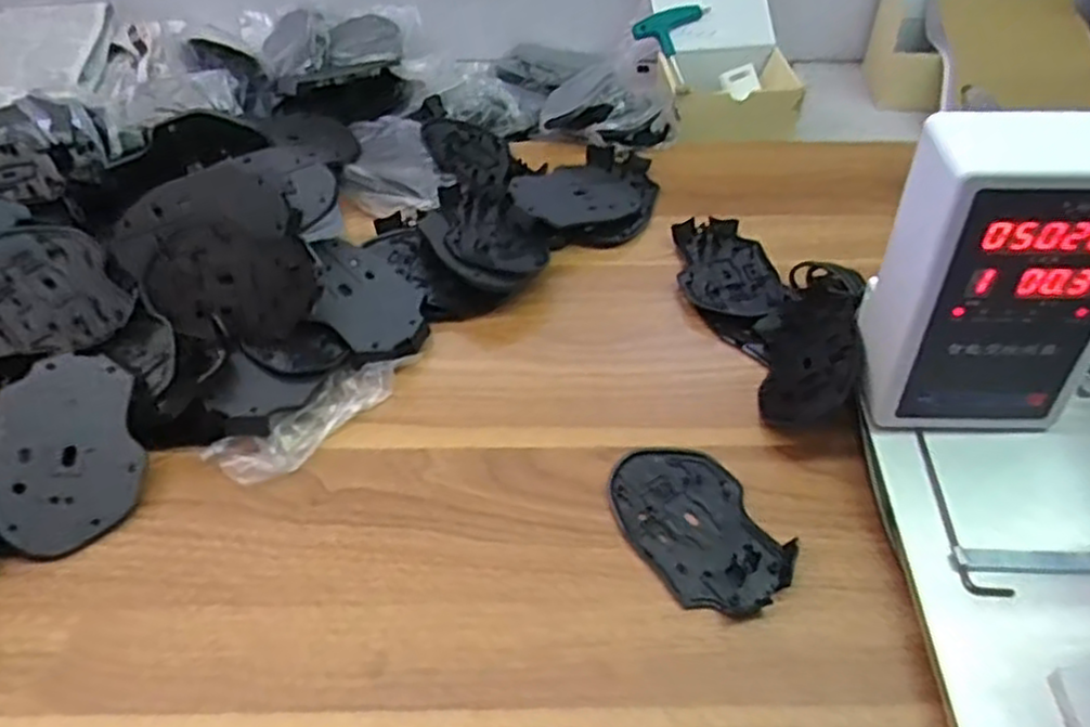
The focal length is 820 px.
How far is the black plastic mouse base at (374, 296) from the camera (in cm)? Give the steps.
Edges: (367, 248), (367, 354)
Real span ≈ 7.3 cm
Span in pixels = 354 - 248 = 106 px
Depth = focal length × real span / span in pixels = 820 × 7.3 / 106 = 56.5 cm
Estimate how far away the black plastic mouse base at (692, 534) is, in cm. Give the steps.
Edges: (624, 456), (772, 603)
Real span ≈ 11.7 cm
Span in pixels = √((772 - 624)² + (603 - 456)²) = 209 px
Depth = focal length × real span / span in pixels = 820 × 11.7 / 209 = 45.9 cm
